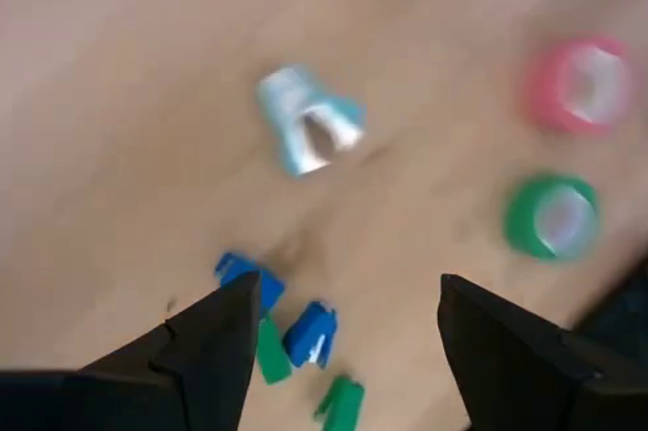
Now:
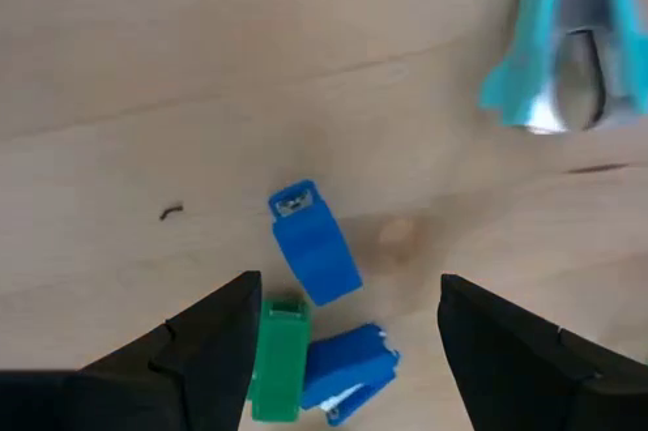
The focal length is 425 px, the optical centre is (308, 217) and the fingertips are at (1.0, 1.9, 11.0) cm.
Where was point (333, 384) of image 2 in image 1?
[307, 343]
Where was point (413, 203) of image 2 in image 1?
[291, 229]
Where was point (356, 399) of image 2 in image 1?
[326, 345]
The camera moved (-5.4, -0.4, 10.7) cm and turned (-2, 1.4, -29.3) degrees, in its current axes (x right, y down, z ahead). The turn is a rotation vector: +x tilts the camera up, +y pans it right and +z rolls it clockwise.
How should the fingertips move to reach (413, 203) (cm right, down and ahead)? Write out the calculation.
Match in image 1: (291, 229)
Lens distortion: small
Corrected for the turn = (291, 229) rotated by (2, -1.4, 29.3) degrees = (281, 202)
Disparity in x = 281 − 413 = -132 px
Pixels from centre = 281 − 308 = -27 px
Depth = (focal length × move right − pixels from centre × move ahead) ÷ disparity = (425 × (-5.4) − (-27) × 10.7) ÷ (-132) = (-2295 − (-288.9)) ÷ (-132) = -2006.1 ÷ (-132) = 15.2 cm
Right of the camera = (x − centre x) × depth ÷ focal length = (413 − 308) × 15.2 ÷ 425 = 3.8 cm
Down from the camera = (y − centre y) × depth ÷ focal length = (203 − 217) × 15.2 ÷ 425 = -0.5 cm
From the fingertips = (right, down, depth) − fingertips = (3.8, -0.5, 15.2) − (1.0, 1.9, 11.0) = (2.8, -2.4, 4.2) cm
Is that point where the fingertips would close? no
